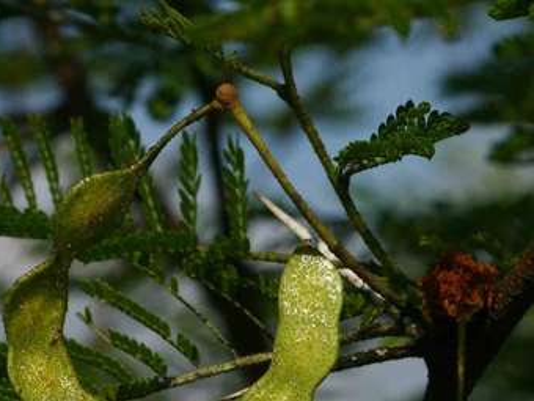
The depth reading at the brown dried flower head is 0.36 metres.
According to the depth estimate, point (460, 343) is 0.36 metres from the camera.
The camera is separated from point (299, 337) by 0.35 metres.
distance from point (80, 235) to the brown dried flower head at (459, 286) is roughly 0.07 metres
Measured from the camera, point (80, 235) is 0.35 metres away.
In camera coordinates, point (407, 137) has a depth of 0.36 metres.
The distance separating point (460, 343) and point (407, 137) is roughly 0.04 metres.
